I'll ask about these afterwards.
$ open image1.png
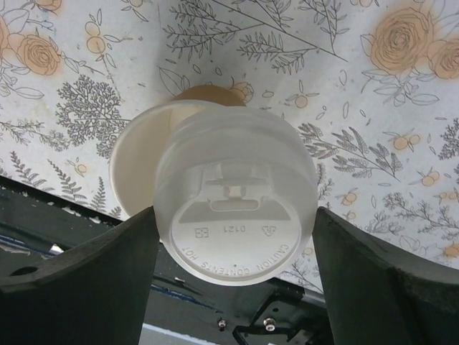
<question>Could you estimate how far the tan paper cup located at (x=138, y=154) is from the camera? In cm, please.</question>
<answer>16.0 cm</answer>
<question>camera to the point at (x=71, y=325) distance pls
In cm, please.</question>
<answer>7.1 cm</answer>
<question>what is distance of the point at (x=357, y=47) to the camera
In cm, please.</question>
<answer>21.2 cm</answer>
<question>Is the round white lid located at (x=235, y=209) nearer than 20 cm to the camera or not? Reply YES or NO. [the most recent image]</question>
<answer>YES</answer>
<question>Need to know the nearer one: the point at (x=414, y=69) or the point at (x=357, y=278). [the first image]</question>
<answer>The point at (x=357, y=278)</answer>
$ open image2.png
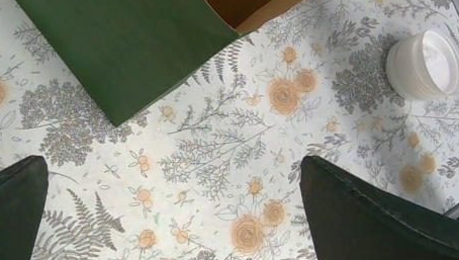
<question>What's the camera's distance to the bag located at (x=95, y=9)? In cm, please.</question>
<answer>29.4 cm</answer>
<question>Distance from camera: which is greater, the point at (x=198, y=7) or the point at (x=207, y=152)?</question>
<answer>The point at (x=207, y=152)</answer>
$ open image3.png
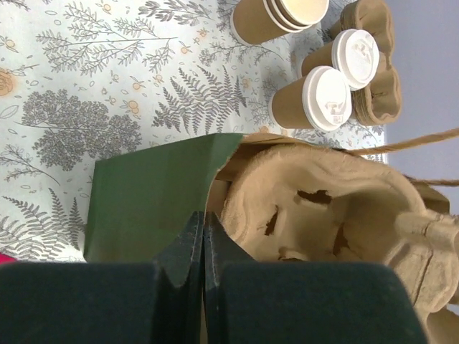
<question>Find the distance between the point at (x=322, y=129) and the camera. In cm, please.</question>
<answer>43.8 cm</answer>
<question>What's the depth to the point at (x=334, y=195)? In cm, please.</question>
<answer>18.0 cm</answer>
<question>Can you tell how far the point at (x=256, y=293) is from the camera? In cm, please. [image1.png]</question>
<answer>32.8 cm</answer>
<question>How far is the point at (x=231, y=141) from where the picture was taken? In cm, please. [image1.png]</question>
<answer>12.3 cm</answer>
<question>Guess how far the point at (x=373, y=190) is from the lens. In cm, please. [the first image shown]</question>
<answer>26.6 cm</answer>
